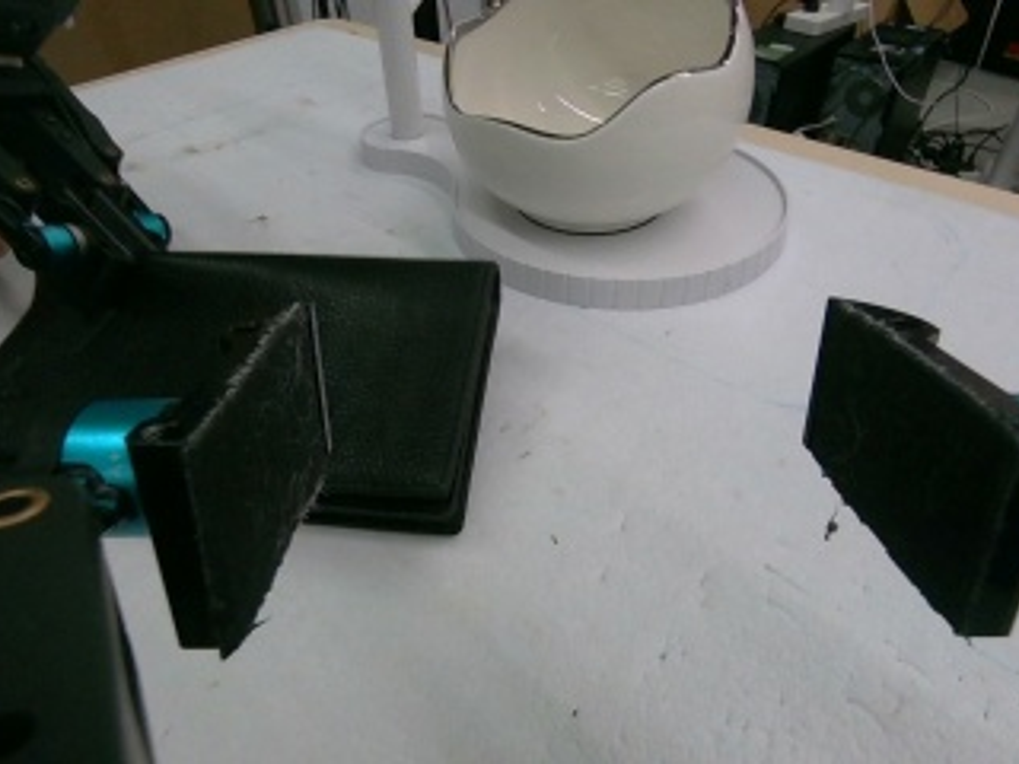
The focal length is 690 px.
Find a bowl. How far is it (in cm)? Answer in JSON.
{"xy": [600, 87], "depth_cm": 34.5}
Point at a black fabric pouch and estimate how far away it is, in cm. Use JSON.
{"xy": [406, 310], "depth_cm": 26.4}
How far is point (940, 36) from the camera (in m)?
1.519
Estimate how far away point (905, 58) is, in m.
1.454
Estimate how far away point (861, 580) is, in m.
0.195
